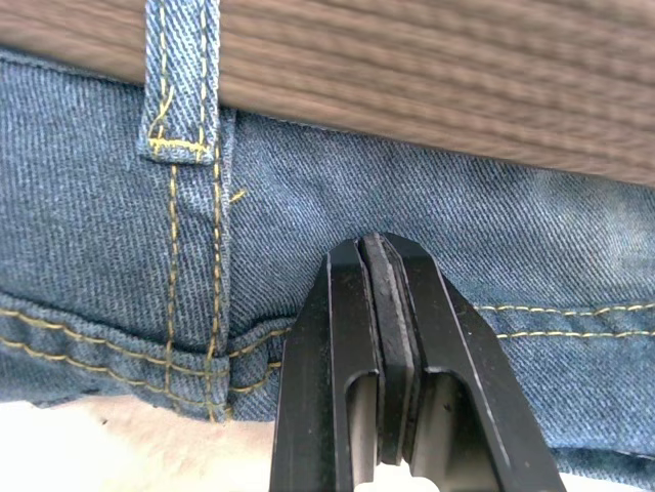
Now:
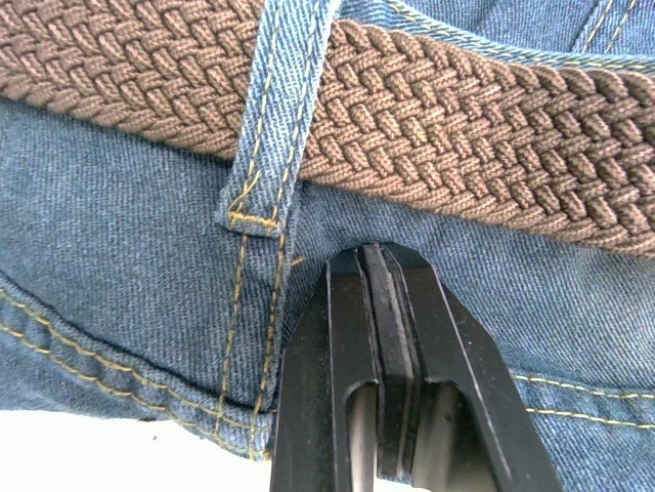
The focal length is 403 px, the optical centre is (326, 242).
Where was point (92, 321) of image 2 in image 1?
[7, 277]
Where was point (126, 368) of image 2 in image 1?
[55, 325]
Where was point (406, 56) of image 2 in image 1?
out of view
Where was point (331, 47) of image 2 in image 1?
out of view
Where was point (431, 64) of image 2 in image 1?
out of view
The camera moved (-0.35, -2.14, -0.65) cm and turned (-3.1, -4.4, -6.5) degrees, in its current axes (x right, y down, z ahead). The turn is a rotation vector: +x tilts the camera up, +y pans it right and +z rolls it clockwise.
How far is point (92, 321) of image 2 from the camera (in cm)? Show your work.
Match in image 1: (7, 277)
Lens distortion: small
With the camera's turn undone = (7, 277) rotated by (3.1, 4.4, 6.5) degrees = (54, 221)
Shift in y = 221 - 321 = -100 px
Pixels from centre = 221 - 242 = -21 px
Depth = (focal length × move down - pixels from centre × move ahead) / shift = (403 × (-2.14) - (-21) × (-0.65)) / (-100) = (-862.42 - 13.65) / (-100) = -876.07 / (-100) = 8.8 cm
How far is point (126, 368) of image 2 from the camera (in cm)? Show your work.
Match in image 1: (55, 325)
Lens distortion: small
With the camera's turn undone = (55, 325) rotated by (3.1, 4.4, 6.5) degrees = (94, 271)
Shift in y = 271 - 368 = -97 px
Pixels from centre = 271 - 242 = 29 px
Depth = (focal length × move down - pixels from centre × move ahead) / shift = (403 × (-2.14) - 29 × (-0.65)) / (-97) = (-862.42 - (-18.85)) / (-97) = -843.57 / (-97) = 8.7 cm
